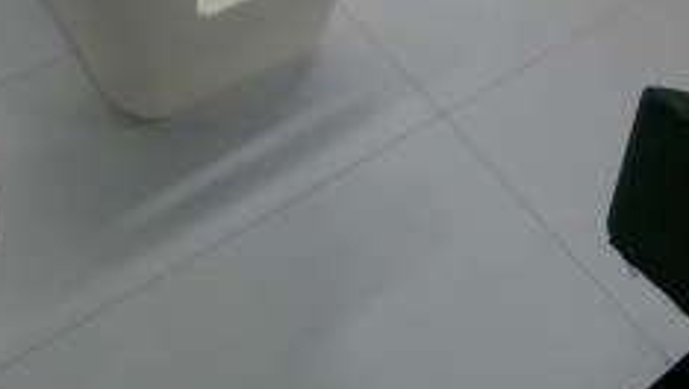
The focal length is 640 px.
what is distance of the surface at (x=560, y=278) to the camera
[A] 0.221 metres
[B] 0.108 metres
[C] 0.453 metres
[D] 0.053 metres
[A] 0.221 metres
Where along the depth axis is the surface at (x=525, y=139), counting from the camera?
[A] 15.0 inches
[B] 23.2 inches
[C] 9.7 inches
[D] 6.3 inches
[C] 9.7 inches
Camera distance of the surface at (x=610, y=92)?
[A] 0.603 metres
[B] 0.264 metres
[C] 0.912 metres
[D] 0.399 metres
[B] 0.264 metres
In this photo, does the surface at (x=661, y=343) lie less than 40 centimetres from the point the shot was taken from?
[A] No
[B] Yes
[B] Yes
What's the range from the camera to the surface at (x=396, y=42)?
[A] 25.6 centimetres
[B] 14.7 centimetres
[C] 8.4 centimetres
[A] 25.6 centimetres
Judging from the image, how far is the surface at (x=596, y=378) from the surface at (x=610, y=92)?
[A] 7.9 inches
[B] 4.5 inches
[B] 4.5 inches
